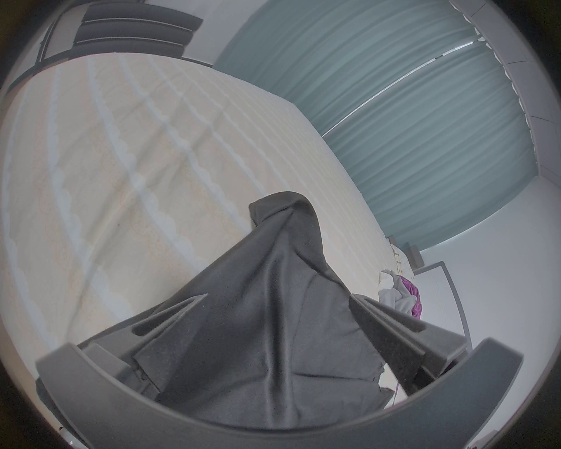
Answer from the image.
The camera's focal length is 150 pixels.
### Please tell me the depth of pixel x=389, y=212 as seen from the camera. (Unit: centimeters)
140.1 cm

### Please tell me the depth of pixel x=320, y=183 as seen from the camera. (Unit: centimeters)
47.0 cm

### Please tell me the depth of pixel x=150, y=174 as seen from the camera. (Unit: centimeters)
12.5 cm

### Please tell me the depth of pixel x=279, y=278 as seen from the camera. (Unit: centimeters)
17.8 cm

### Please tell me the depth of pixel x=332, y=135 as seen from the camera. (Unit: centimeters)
126.2 cm

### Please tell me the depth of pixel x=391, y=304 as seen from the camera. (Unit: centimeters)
41.3 cm

